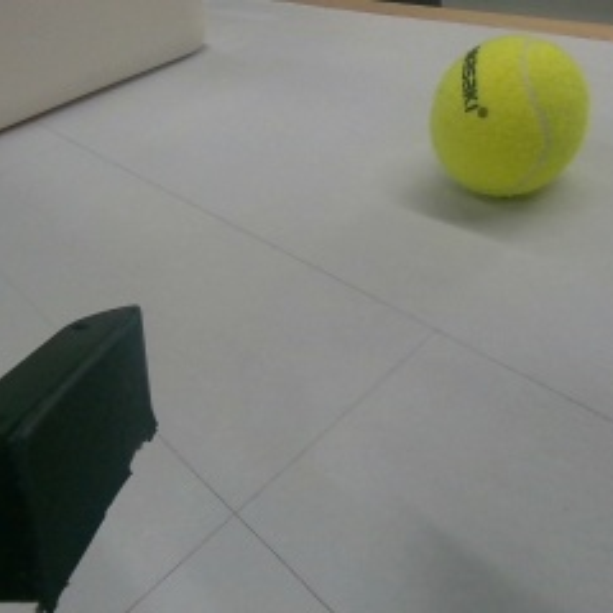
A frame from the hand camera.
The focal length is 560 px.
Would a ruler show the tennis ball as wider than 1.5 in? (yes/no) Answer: Yes
